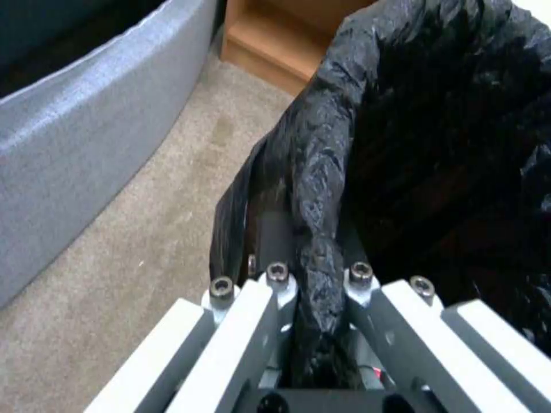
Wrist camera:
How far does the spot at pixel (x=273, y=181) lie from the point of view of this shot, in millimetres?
About 138 millimetres from the camera.

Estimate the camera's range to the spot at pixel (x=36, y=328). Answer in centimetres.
I'd say 36.2 centimetres.

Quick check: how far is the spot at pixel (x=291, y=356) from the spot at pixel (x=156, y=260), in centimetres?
Close to 41.7 centimetres.

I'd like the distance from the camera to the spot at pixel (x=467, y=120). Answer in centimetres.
Around 18.9 centimetres.

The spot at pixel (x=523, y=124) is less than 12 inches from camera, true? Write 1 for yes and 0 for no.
1

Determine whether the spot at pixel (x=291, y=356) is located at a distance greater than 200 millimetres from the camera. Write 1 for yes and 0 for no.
0

